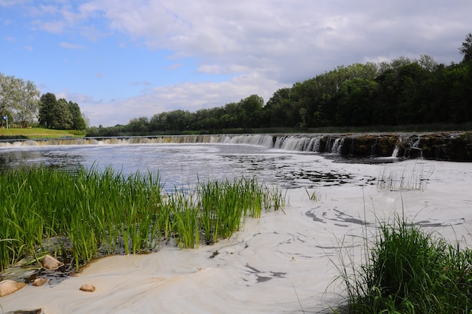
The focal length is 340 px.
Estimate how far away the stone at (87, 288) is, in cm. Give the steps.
Edge pixels: (79, 287), (95, 289)
Actual size: about 15.9 cm
Apparent size = sqrt((95 - 79)^2 + (289 - 287)^2) = 16 px
Depth = focal length * actual size / apparent size = 340 * 15.9 / 16 = 337.9 cm
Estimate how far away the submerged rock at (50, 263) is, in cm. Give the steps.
Edge pixels: (44, 255), (61, 266)
Actual size: about 24.5 cm
Apparent size = sqrt((61 - 44)^2 + (266 - 255)^2) = 20 px
Depth = focal length * actual size / apparent size = 340 * 24.5 / 20 = 416.5 cm
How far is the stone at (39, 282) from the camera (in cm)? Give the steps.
Edge pixels: (32, 281), (46, 281)
Actual size: about 14.9 cm
Apparent size = 46 - 32 = 14 px
Depth = focal length * actual size / apparent size = 340 * 14.9 / 14 = 361.9 cm
